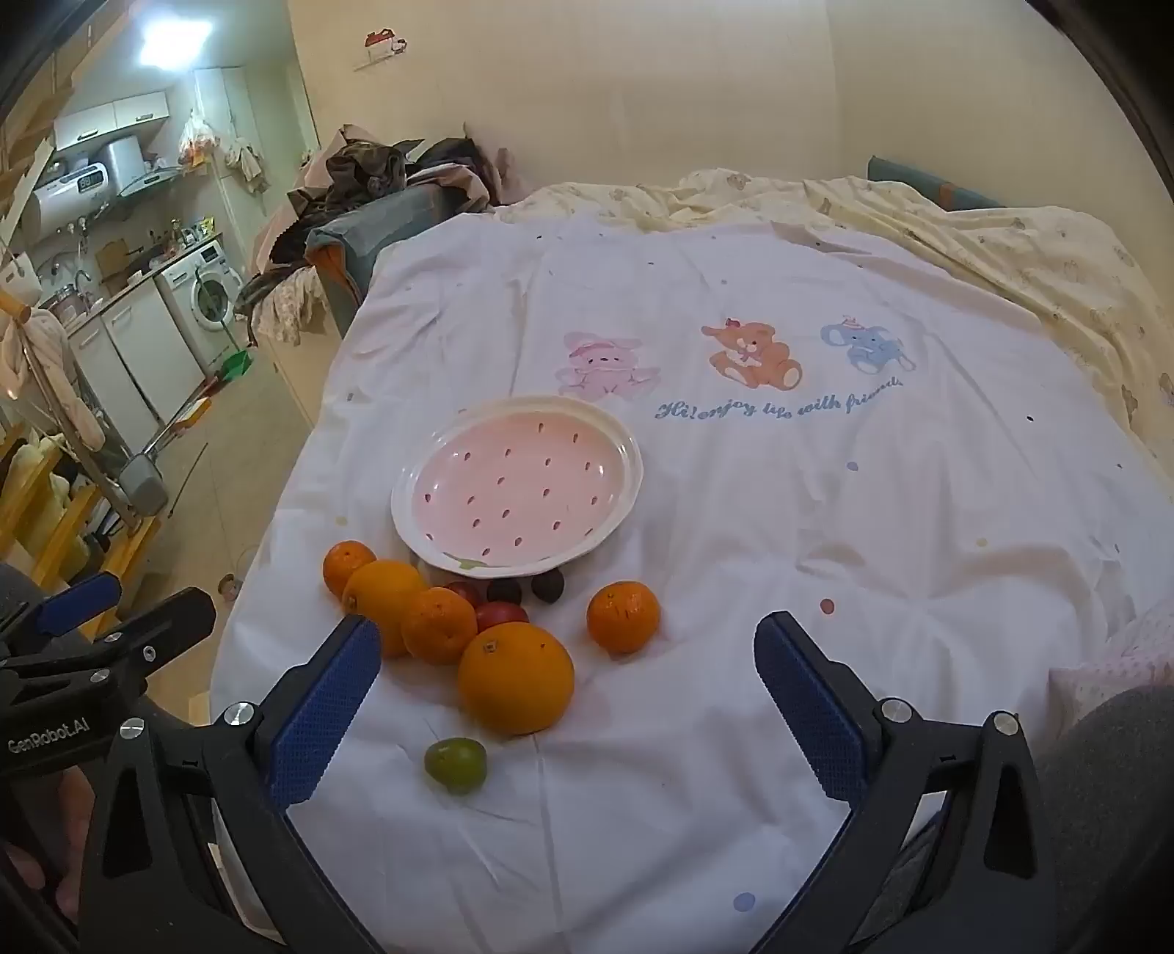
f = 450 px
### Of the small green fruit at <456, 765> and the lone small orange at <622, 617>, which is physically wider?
The lone small orange

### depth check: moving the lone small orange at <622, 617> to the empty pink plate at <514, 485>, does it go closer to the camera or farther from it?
Farther

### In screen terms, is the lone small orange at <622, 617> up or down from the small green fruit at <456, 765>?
Up

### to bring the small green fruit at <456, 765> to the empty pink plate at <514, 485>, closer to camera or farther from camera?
Farther

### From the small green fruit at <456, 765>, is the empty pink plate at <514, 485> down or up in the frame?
Up

